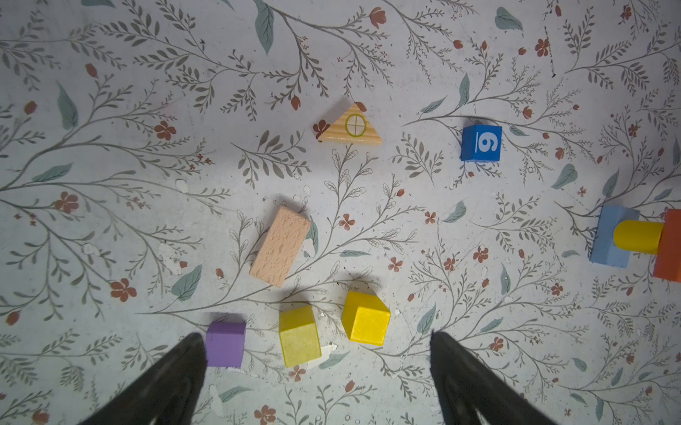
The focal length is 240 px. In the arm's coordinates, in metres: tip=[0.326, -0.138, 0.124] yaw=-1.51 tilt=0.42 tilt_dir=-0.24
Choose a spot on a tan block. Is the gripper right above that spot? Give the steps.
Tan block: at (284, 238)
Going straight down, the gripper lands at: (300, 260)
Gap right in the picture ≈ -0.015 m
Gap up in the picture ≈ 0.023 m
Picture right, in the arm's axes = (cos(yaw), sin(yaw)) = (cos(-1.51), sin(-1.51)) = (0.061, -0.998)
Picture up, in the arm's axes = (-sin(yaw), cos(yaw)) = (0.998, 0.061)
Move = gap right · picture right + gap up · picture up = -0.015 · (0.061, -0.998) + 0.023 · (0.998, 0.061) = (0.022, 0.016) m
Goal = tip + move = (0.326, -0.138) + (0.022, 0.016) = (0.348, -0.122) m
Length of the move = √(0.022² + 0.016²) = 0.027 m
Lined up (within 0.02 m)? 0.027 ≥ 0.02, so no
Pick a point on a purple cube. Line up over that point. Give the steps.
Purple cube: at (225, 335)
Going straight down, the gripper lands at: (300, 260)
Gap right in the picture ≈ -0.063 m
Gap up in the picture ≈ -0.052 m
Picture right, in the arm's axes = (cos(yaw), sin(yaw)) = (cos(-1.51), sin(-1.51)) = (0.061, -0.998)
Picture up, in the arm's axes = (-sin(yaw), cos(yaw)) = (0.998, 0.061)
Move = gap right · picture right + gap up · picture up = -0.063 · (0.061, -0.998) + (-0.052) · (0.998, 0.061) = (-0.056, 0.060) m
Goal = tip + move = (0.326, -0.138) + (-0.056, 0.060) = (0.270, -0.078) m
Length of the move = √((-0.056)² + 0.060²) = 0.082 m
Lined up already (within 0.02 m)? 0.082 ≥ 0.02, so no
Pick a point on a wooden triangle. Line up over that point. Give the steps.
Wooden triangle: at (351, 129)
Going straight down, the gripper lands at: (300, 260)
Gap right in the picture ≈ 0.042 m
Gap up in the picture ≈ 0.108 m
Picture right, in the arm's axes = (cos(yaw), sin(yaw)) = (cos(-1.51), sin(-1.51)) = (0.061, -0.998)
Picture up, in the arm's axes = (-sin(yaw), cos(yaw)) = (0.998, 0.061)
Move = gap right · picture right + gap up · picture up = 0.042 · (0.061, -0.998) + 0.108 · (0.998, 0.061) = (0.110, -0.035) m
Goal = tip + move = (0.326, -0.138) + (0.110, -0.035) = (0.436, -0.173) m
Length of the move = √(0.110² + (-0.035)²) = 0.115 m
Lined up already (within 0.02 m)? 0.115 ≥ 0.02, so no
